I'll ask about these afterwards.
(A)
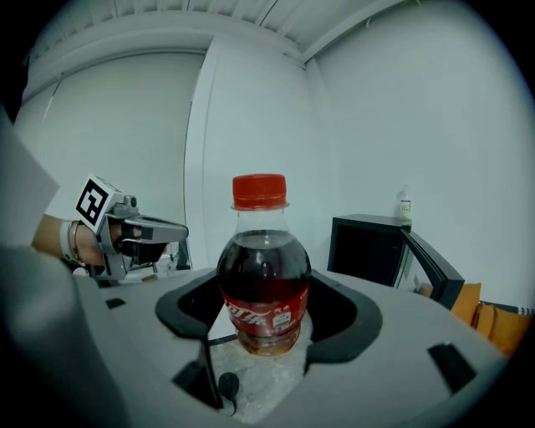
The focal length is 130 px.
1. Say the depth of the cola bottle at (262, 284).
5.7 cm
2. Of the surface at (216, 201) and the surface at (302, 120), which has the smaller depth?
The surface at (216, 201)
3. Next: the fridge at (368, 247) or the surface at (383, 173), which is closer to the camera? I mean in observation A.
The fridge at (368, 247)
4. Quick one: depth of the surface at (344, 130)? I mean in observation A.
84.3 cm
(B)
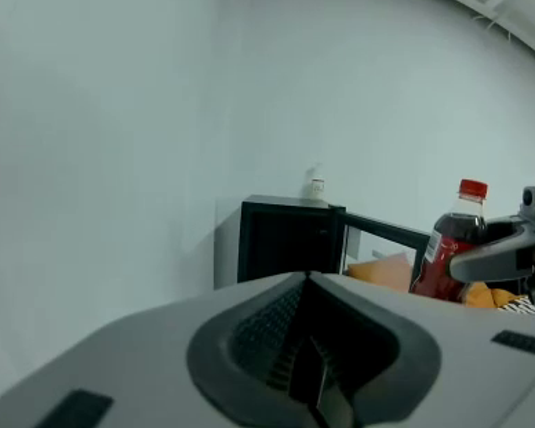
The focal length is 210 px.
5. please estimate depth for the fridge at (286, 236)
84.1 cm
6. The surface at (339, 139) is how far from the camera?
105.4 cm
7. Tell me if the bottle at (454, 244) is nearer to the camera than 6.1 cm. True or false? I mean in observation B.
False
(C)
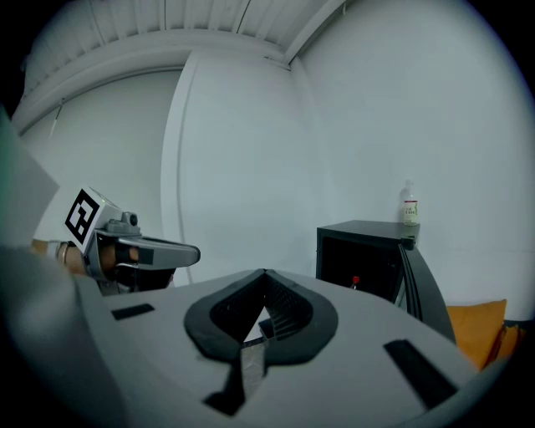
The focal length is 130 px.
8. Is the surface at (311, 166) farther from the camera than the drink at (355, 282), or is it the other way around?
The surface at (311, 166)
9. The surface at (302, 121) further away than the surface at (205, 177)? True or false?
True
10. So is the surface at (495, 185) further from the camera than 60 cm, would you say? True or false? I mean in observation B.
True
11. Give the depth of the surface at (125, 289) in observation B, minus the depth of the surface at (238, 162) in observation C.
-11.7 cm
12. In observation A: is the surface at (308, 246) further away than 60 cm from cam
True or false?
True
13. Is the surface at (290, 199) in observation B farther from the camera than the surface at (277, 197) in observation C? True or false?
True
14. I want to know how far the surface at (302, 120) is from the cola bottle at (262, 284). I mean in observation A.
124.8 cm
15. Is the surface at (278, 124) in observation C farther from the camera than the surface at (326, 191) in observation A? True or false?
False
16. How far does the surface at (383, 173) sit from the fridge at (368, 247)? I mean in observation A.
52.1 cm
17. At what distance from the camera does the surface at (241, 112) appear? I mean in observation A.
70.0 cm
